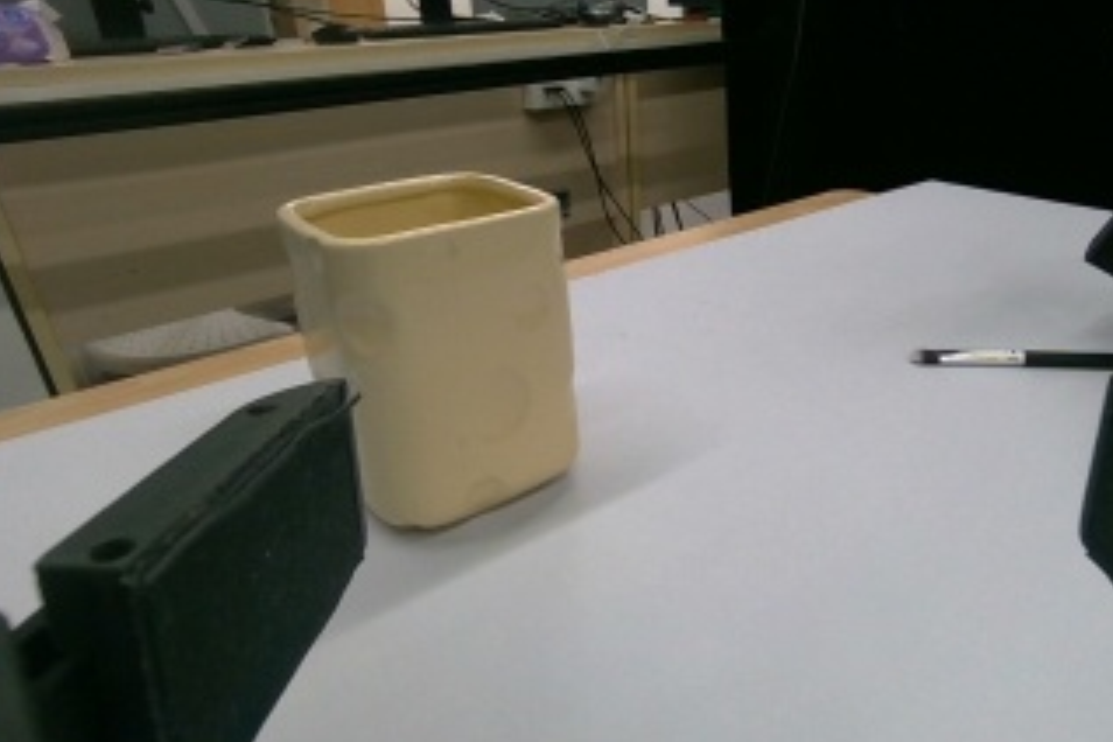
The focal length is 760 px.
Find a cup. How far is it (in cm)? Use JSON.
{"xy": [428, 260], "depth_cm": 23.1}
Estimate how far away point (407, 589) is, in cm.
24.7
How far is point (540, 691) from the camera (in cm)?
20.8
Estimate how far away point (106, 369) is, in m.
1.325
